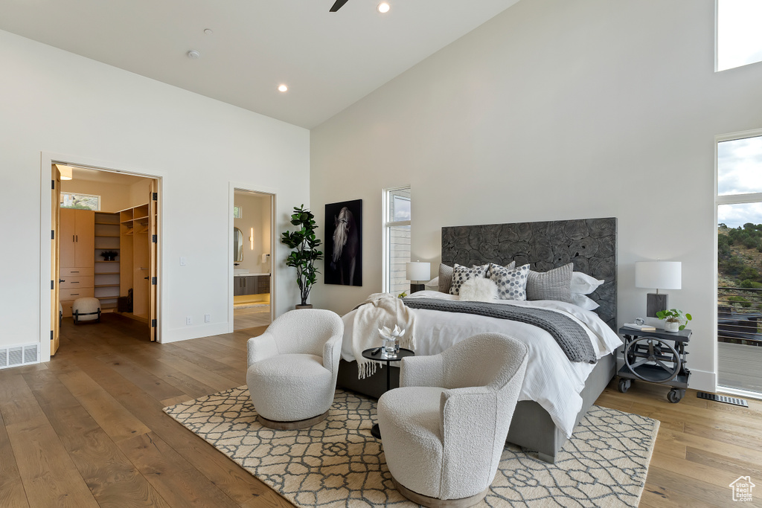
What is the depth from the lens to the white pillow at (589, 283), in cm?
388.7
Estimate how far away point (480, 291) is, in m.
3.846
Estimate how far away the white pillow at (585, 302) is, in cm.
383.8
